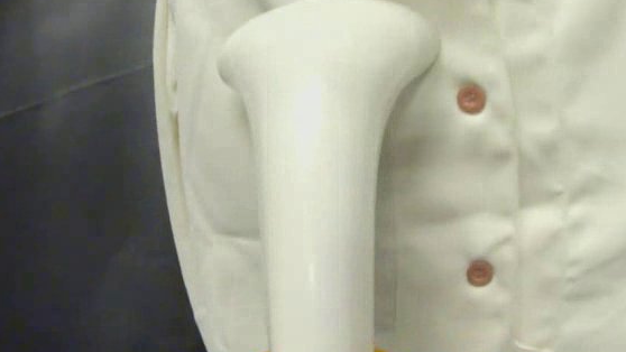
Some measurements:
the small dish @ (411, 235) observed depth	Not found
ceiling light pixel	Not in frame
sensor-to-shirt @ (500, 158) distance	17 centimeters
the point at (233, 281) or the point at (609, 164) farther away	The point at (233, 281)
